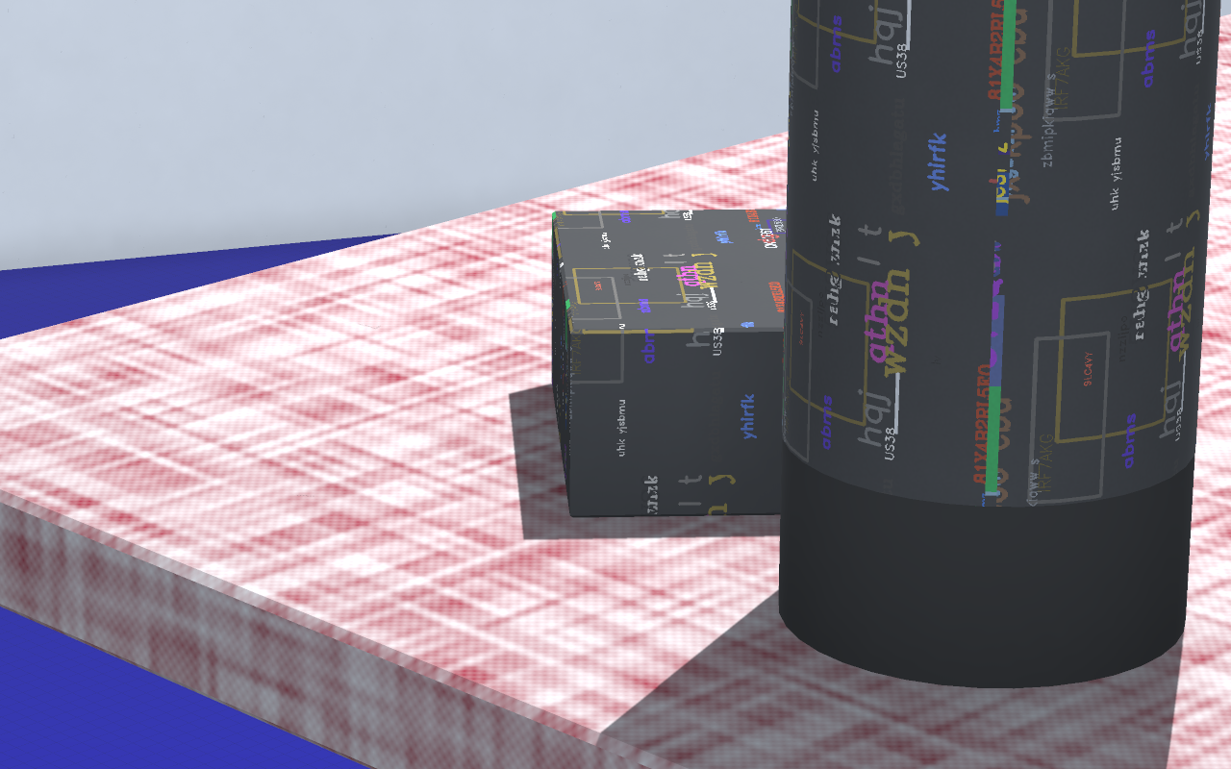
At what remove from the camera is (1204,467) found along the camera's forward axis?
0.962m

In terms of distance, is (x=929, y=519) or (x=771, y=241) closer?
(x=929, y=519)

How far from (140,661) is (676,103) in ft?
8.324

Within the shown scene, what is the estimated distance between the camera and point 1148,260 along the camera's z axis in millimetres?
813

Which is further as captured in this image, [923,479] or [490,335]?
[490,335]

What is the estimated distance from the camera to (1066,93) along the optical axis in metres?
0.793

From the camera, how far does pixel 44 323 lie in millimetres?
3135

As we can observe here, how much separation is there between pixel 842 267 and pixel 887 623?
0.075 meters

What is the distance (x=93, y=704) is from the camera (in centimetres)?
242.5

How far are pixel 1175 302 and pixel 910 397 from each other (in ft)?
0.191

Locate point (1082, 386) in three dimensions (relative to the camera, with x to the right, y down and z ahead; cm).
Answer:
(9.4, 0.0, 81.4)

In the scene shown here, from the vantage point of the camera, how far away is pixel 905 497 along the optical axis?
824 millimetres

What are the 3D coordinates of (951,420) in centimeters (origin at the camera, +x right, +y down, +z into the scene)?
(6.8, 0.7, 81.5)

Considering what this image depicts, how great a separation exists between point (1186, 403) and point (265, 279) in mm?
341

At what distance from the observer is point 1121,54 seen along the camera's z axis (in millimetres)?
794

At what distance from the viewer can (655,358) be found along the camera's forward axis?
91.4 centimetres

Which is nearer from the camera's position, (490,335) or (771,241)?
(771,241)
